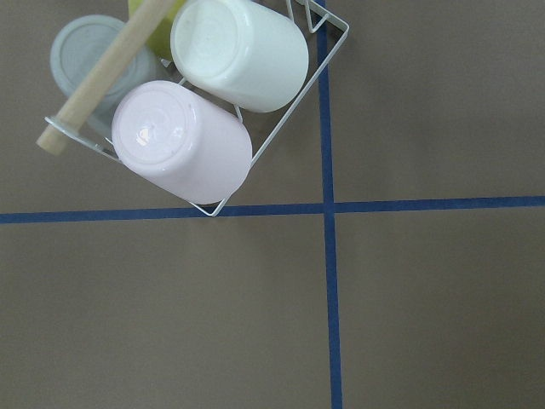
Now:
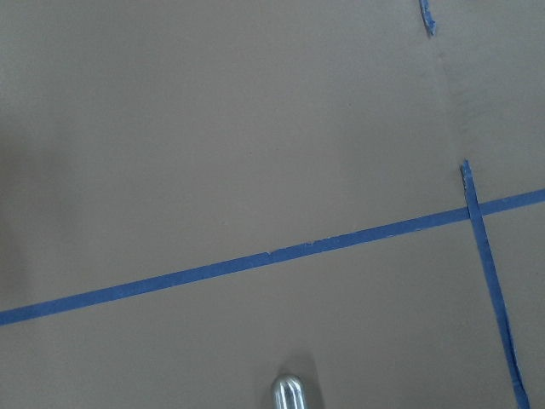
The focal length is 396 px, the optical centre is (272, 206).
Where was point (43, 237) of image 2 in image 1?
[403, 151]
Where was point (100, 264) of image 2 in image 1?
[444, 180]
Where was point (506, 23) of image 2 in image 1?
out of view
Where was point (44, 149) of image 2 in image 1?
[411, 85]
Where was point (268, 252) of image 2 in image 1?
out of view
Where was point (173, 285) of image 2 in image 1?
[500, 206]
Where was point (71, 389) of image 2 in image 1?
[410, 270]
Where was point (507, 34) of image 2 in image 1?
out of view
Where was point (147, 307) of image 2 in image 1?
[477, 219]
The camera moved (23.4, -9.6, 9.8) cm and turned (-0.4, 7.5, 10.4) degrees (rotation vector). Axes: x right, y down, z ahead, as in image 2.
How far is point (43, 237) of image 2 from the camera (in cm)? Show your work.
Same point in image 1: (403, 151)
Lens distortion: small
With the camera's turn undone = (403, 151) rotated by (0.4, -7.5, -10.4) degrees = (336, 133)
Shift in x = 336 - 43 = 293 px
Pixels from centre = 336 - 272 = 64 px
Depth = (focal length * move right - pixels from centre * move ahead) / shift = (396 * 23.4 - 64 * 9.8) / 293 = (9266.4 - 627.2) / 293 = 8639.2 / 293 = 29.5 cm
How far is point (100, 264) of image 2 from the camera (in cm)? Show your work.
Same point in image 1: (444, 180)
Lens distortion: small
With the camera's turn undone = (444, 180) rotated by (0.4, -7.5, -10.4) degrees = (378, 154)
Shift in x = 378 - 100 = 278 px
Pixels from centre = 378 - 272 = 106 px
Depth = (focal length * move right - pixels from centre * move ahead) / shift = (396 * 23.4 - 106 * 9.8) / 278 = (9266.4 - 1038.8) / 278 = 8227.6 / 278 = 29.6 cm
